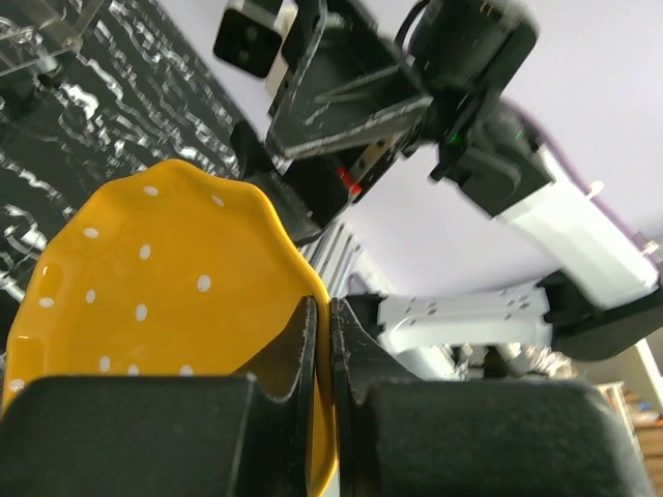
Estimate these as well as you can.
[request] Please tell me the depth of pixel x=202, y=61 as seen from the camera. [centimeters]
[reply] 66.7
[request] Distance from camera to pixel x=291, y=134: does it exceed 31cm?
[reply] no
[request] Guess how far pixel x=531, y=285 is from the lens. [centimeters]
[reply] 47.9
